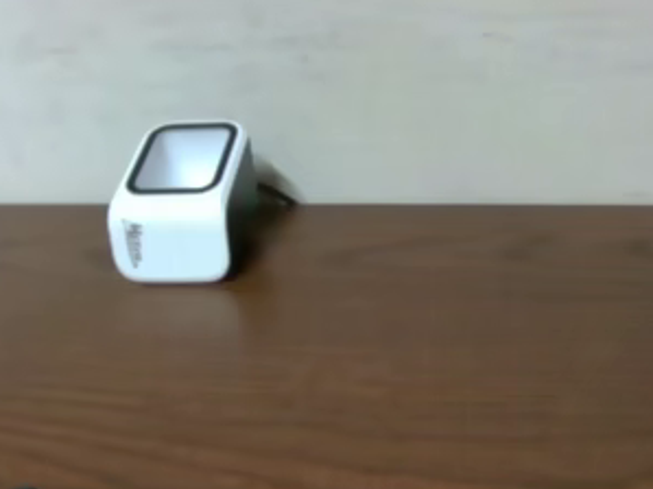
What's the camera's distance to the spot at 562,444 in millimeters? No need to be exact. 340
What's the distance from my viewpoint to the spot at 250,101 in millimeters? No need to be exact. 619
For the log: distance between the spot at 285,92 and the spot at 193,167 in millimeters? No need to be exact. 102
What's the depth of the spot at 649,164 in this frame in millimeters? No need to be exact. 568
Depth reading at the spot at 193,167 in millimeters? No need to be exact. 574
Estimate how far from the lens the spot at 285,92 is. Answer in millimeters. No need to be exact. 609
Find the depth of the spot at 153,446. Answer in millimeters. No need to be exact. 374
